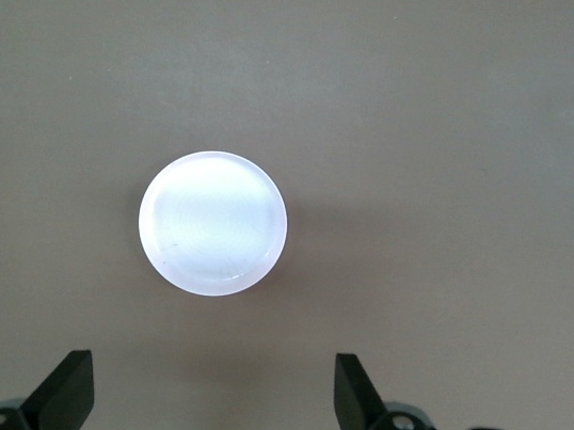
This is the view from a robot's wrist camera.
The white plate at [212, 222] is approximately 184 millimetres in width.
